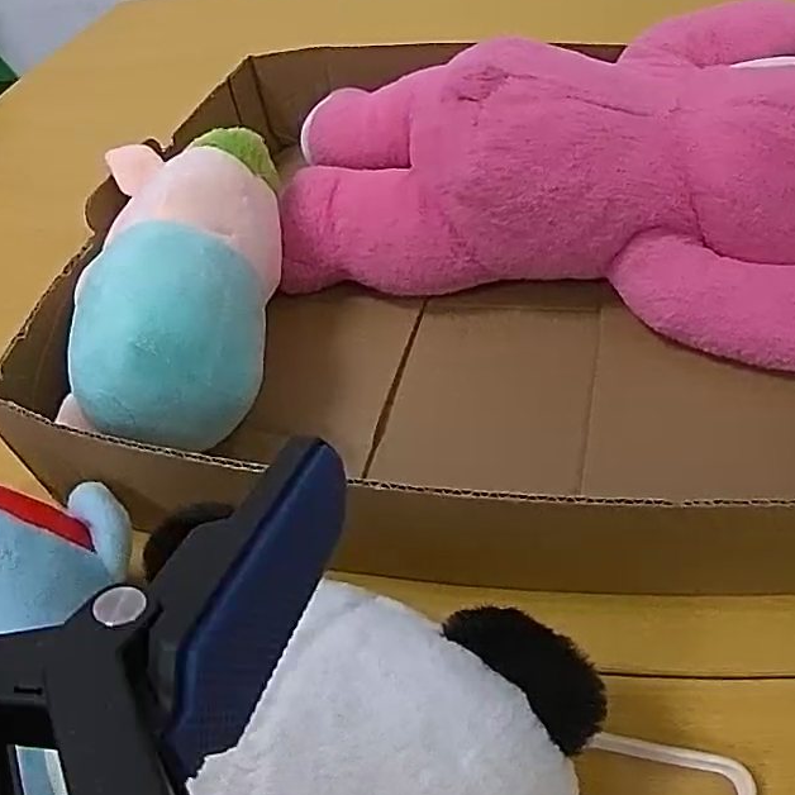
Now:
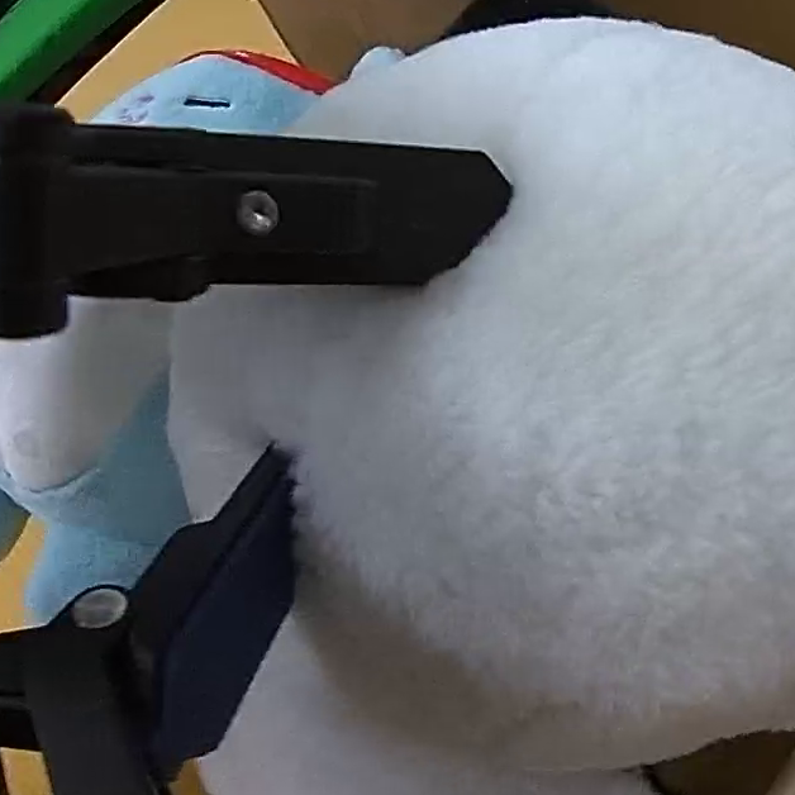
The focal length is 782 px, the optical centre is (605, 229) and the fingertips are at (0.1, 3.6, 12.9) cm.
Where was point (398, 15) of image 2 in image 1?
[103, 463]
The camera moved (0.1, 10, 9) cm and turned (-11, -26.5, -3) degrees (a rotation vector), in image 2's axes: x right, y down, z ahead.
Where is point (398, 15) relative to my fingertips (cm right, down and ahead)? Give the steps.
Match in image 1: (103, 463)
Lens distortion: too large to triangulate
Depth ≈ 24.4 cm
Right of the camera ≈ -6.8 cm
Down from the camera ≈ -7.0 cm
From the fingertips = (right, down, depth) - fingertips = (-6.8, -7.0, 24.4) - (0.1, 3.6, 12.9) = (-6.9, -10.6, 11.5) cm
Would closing now pinch that exact spot? no
